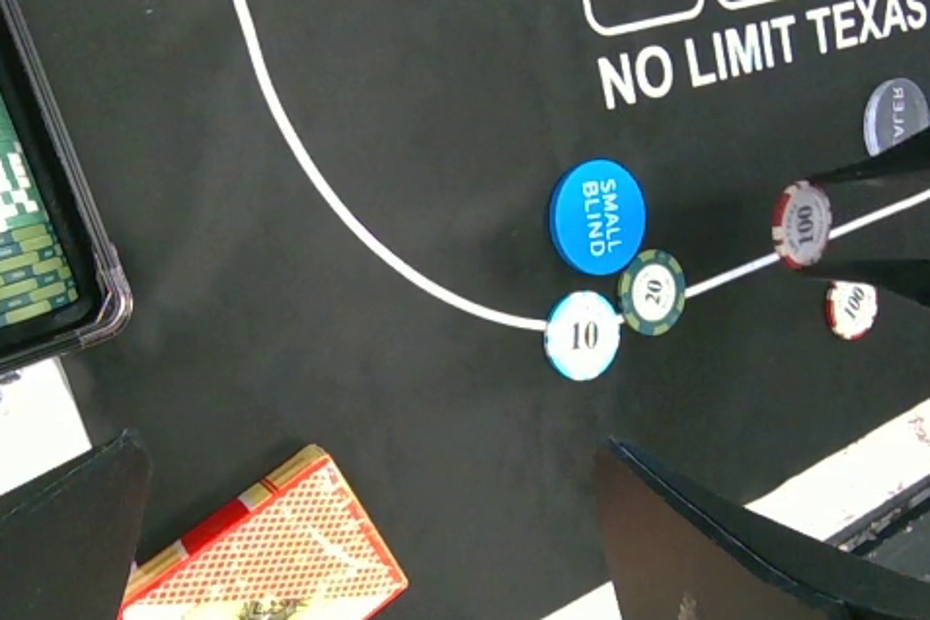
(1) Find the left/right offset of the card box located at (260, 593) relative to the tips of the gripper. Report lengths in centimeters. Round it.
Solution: left 4 centimeters
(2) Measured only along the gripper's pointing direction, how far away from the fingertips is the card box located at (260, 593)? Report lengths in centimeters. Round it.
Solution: 3 centimeters
